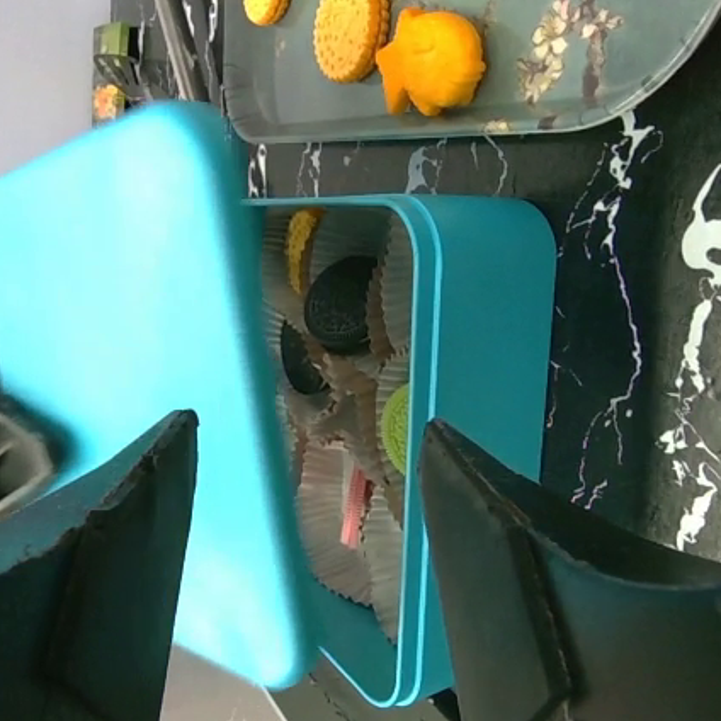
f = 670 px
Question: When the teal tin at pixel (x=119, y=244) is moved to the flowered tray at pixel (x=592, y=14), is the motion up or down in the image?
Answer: Up.

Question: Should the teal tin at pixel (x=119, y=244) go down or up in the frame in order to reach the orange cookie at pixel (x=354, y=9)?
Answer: Up.

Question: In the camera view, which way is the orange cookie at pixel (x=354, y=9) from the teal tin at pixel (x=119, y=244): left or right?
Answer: Right.

